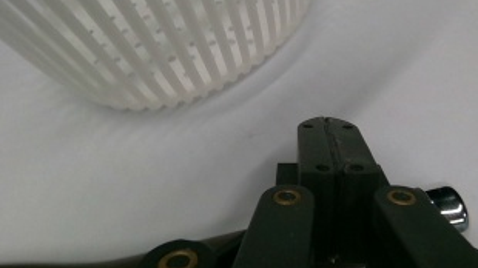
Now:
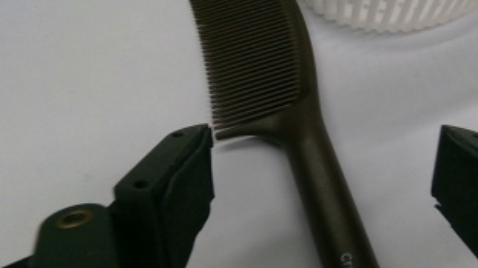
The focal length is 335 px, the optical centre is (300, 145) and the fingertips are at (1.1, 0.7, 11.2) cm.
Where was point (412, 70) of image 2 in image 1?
[243, 131]
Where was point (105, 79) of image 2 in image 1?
out of view
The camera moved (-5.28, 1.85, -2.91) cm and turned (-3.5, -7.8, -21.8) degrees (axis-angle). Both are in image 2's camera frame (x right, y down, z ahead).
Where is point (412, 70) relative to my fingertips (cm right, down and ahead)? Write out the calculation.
Match in image 1: (243, 131)
Lens distortion: small
Without the rotation = (243, 131) rotated by (3.5, 7.8, 21.8) degrees = (301, 100)
Disparity in x = 301 - 412 = -111 px
Pixels from centre = 301 - 300 = 1 px
Depth = (focal length * move right - pixels from centre * move ahead) / disparity = (335 * (-5.28) - 1 * (-2.91)) / (-111) = (-1768.8 - (-2.91)) / (-111) = -1765.89 / (-111) = 15.9 cm
Right of the camera = (x - centre x) * depth / focal length = (412 - 300) * 15.9 / 335 = 5.3 cm
Down from the camera = (y - centre y) * depth / focal length = (70 - 145) * 15.9 / 335 = -3.6 cm
From the fingertips = (right, down, depth) - fingertips = (5.3, -3.6, 15.9) - (1.1, 0.7, 11.2) = (4.2, -4.3, 4.7) cm
Between the fingers? no
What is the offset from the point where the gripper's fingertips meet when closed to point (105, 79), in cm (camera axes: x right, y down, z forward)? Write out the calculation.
Match in image 1: out of view, so can't triangulate
Depth by eye ~ 15.4 cm
Right of the camera ~ -9.1 cm
Down from the camera ~ -3.1 cm
From the fingertips = (right, down, depth) - fingertips = (-9.1, -3.1, 15.4) - (1.1, 0.7, 11.2) = (-10.2, -3.8, 4.2) cm
Between the fingers? no
